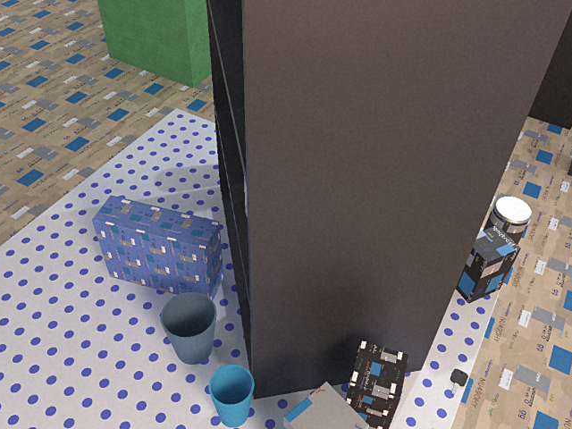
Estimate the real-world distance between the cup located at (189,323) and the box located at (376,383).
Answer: 37.1 cm
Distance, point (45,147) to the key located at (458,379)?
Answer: 220.2 cm
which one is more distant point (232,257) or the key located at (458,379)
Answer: point (232,257)
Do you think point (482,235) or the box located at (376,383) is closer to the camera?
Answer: the box located at (376,383)
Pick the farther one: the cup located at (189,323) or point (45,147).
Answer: point (45,147)
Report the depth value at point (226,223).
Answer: 114.5 cm
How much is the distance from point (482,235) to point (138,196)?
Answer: 72.2 cm
